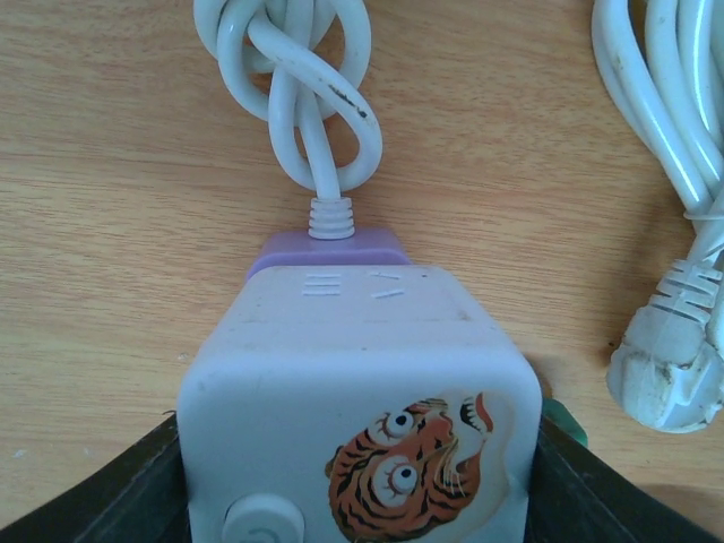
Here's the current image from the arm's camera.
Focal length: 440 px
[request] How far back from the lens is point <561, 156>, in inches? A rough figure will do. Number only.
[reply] 6
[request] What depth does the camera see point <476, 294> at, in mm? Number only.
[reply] 157
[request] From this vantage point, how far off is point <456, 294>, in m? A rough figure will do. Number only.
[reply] 0.09
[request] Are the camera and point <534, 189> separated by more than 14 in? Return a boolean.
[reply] False
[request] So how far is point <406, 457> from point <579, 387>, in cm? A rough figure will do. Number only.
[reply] 13
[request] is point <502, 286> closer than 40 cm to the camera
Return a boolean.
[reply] True
